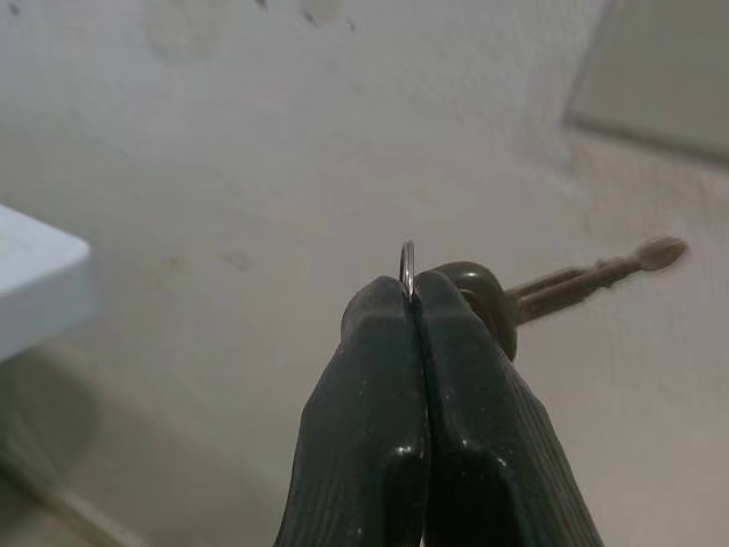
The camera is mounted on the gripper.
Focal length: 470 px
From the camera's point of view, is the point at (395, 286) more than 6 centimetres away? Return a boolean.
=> True
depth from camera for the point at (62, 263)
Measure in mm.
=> Approx. 256 millimetres
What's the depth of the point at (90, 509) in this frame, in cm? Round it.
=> Approx. 83 centimetres
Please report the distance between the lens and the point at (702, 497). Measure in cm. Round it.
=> Approx. 27 centimetres
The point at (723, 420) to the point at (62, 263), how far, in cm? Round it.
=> Approx. 37 centimetres
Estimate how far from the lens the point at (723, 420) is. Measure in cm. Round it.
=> Approx. 25 centimetres
